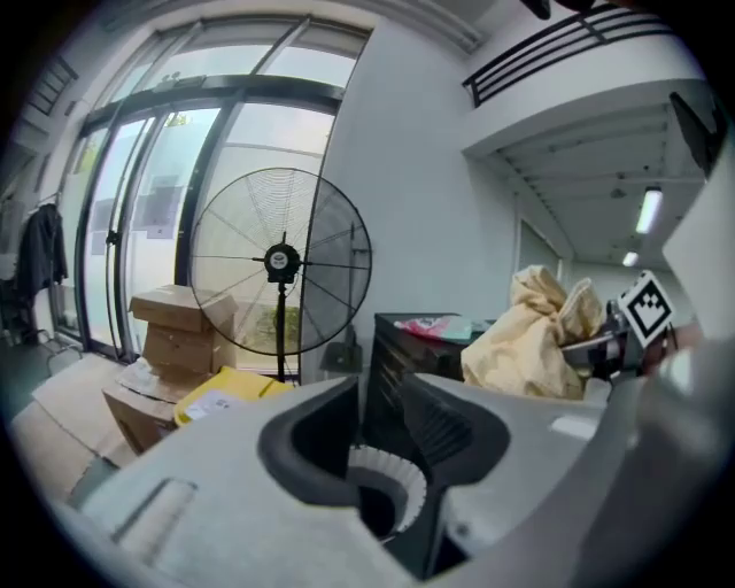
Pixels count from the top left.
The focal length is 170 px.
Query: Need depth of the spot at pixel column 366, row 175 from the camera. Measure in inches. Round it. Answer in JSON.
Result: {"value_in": 41}
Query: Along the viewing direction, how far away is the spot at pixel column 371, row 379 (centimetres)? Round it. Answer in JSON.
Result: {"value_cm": 92}
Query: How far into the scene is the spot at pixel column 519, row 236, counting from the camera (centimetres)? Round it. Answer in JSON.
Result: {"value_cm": 184}
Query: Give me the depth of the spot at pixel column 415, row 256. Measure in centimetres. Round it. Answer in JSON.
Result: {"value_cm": 127}
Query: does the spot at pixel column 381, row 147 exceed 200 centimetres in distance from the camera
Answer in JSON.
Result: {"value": false}
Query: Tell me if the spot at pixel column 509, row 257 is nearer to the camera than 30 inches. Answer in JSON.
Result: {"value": false}
